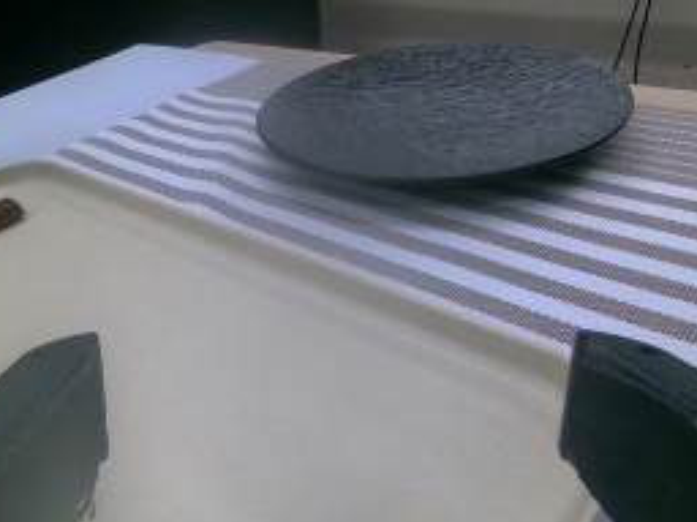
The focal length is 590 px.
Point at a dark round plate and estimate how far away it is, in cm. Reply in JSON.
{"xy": [458, 112], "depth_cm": 35.9}
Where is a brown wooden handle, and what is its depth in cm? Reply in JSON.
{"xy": [1, 213], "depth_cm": 32.9}
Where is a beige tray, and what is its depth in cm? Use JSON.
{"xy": [347, 509], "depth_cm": 16.4}
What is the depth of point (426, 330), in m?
0.214
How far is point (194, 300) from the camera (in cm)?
25.3
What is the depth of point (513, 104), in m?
0.352
